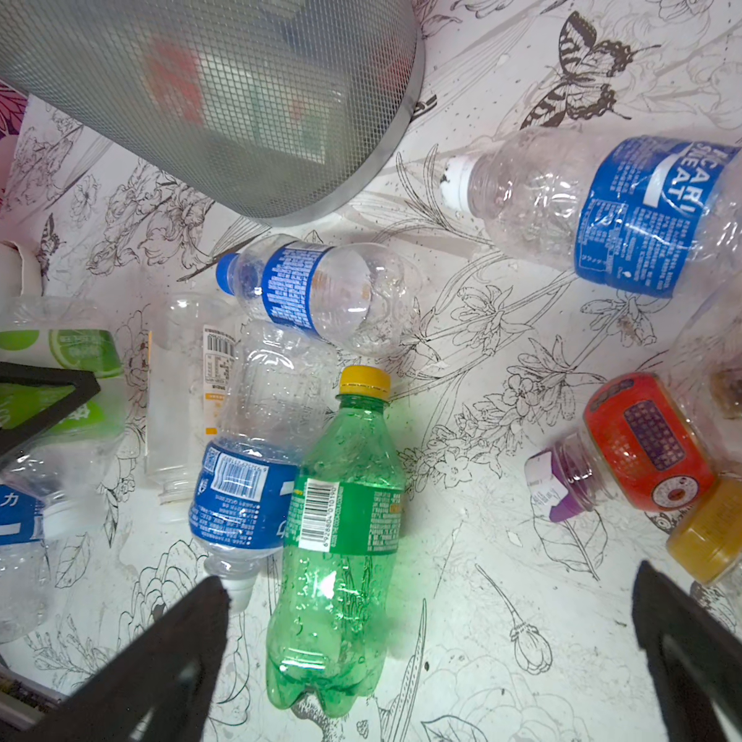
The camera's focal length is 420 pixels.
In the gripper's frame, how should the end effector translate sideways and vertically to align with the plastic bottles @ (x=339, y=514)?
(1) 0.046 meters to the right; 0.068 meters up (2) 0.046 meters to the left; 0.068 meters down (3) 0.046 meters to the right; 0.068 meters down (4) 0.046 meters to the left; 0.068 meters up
(2) 0.046 meters to the left; 0.068 meters down
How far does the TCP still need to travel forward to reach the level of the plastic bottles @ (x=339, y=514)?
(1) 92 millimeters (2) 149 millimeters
(1) 92 millimeters
